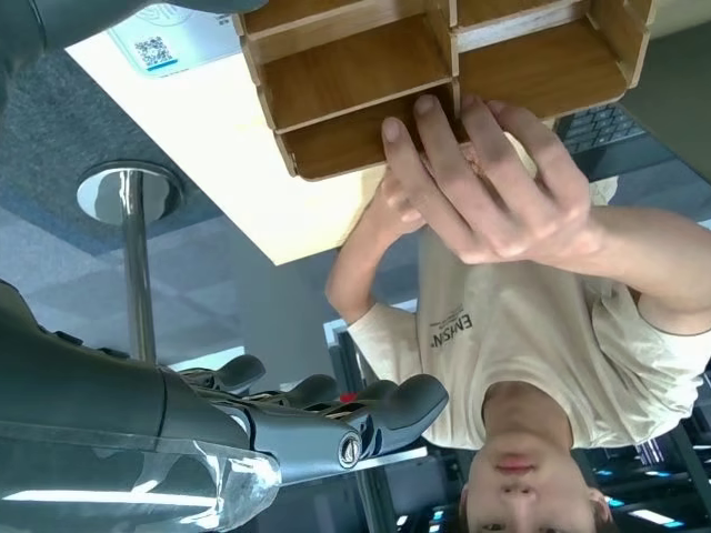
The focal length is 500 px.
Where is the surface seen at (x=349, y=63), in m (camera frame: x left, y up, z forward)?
(0.004, 0.109, 0.267)

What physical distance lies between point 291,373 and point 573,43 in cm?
91.7

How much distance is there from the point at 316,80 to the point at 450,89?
7.1cm

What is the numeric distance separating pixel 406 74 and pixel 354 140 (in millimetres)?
46

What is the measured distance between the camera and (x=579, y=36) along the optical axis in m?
0.292

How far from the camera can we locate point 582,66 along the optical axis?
0.285m

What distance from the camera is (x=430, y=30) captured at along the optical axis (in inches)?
10.57

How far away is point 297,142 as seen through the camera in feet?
0.932

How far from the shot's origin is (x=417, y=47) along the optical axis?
0.873ft

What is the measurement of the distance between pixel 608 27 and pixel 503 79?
0.196 ft

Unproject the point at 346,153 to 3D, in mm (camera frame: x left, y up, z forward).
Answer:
(6, 64, 282)

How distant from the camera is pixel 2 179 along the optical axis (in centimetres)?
133.2

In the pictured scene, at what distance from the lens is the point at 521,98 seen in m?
0.283

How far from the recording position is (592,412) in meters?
0.667

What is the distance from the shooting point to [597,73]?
0.282 m

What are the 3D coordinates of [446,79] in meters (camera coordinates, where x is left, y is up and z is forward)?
(-0.045, 0.095, 0.256)
